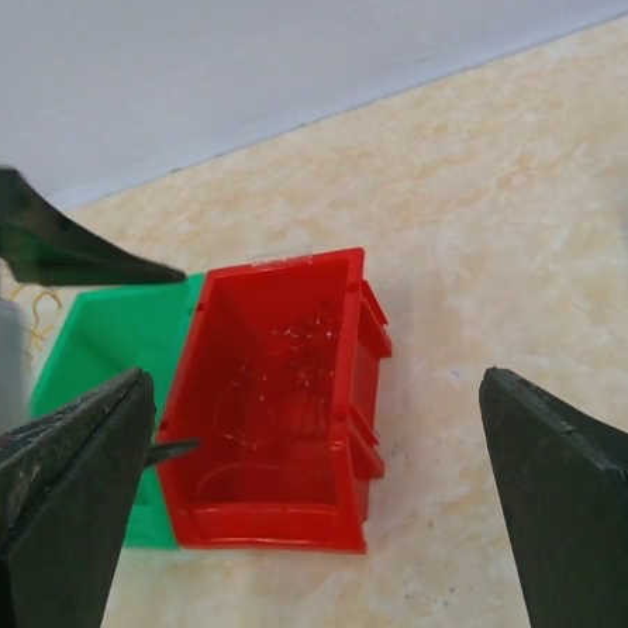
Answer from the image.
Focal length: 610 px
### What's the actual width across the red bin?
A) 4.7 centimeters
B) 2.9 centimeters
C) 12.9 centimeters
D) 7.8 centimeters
C) 12.9 centimeters

